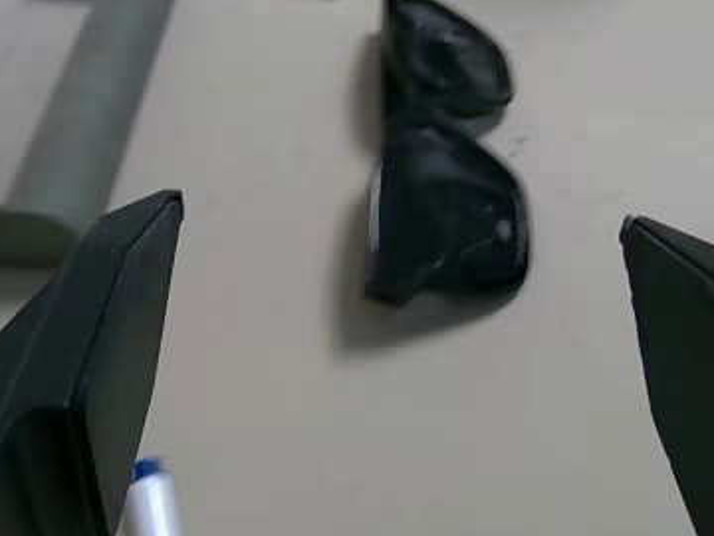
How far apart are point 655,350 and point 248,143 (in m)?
0.189

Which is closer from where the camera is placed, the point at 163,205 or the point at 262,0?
the point at 163,205

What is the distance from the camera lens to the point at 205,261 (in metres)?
0.242

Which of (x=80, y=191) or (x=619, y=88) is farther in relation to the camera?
(x=619, y=88)

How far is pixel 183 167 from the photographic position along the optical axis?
26.6cm

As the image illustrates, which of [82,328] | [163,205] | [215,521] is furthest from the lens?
[215,521]

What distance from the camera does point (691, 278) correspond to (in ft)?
0.336

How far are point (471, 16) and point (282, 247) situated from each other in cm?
14.7

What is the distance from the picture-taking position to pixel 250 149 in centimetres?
27.3

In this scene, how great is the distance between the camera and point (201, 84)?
293mm

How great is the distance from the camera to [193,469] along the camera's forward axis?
0.661ft

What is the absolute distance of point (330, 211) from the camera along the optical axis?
257 mm

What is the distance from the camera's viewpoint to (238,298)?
0.234 m

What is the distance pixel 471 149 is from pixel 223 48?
118 millimetres

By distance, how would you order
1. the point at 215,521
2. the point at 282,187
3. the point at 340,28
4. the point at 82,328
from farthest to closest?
the point at 340,28
the point at 282,187
the point at 215,521
the point at 82,328

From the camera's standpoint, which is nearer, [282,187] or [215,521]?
[215,521]

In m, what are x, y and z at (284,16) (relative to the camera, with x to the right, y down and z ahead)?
(-0.031, -0.106, 0.323)

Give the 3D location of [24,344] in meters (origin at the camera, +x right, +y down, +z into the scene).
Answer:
(-0.036, 0.008, 0.084)

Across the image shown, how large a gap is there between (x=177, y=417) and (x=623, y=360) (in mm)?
125

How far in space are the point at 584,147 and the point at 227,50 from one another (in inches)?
5.65

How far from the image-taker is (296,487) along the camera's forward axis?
0.200 meters

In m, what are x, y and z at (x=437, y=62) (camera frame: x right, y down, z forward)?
(0.028, -0.073, 0.275)

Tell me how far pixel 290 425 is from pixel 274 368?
1.8cm
